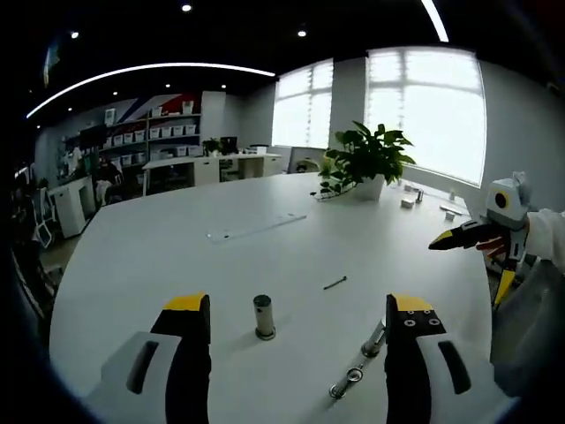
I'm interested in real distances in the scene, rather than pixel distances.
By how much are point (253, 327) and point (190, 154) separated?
5.065 metres

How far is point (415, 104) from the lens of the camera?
175.4 cm

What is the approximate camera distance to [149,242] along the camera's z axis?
1.175 ft

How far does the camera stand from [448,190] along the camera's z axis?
1.684m

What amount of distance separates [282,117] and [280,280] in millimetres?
4180

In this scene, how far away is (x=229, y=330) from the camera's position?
0.655 feet

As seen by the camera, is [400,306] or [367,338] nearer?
[400,306]

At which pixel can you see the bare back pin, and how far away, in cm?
(263,316), 18.0 cm

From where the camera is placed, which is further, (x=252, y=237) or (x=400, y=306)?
(x=252, y=237)

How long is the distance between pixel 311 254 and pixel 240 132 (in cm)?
565.5

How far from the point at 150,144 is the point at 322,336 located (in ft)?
17.295

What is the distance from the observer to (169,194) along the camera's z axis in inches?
28.59

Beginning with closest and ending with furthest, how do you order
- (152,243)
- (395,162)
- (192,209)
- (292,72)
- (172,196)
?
(152,243), (192,209), (172,196), (395,162), (292,72)

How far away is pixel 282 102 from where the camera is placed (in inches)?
146.03

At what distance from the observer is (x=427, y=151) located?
5.988 feet

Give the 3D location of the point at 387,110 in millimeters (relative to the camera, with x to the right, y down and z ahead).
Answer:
(1297, -1459, 2076)

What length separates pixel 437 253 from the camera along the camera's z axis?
40.0cm

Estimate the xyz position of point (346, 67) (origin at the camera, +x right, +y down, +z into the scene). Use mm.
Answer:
(846, -2426, 2271)
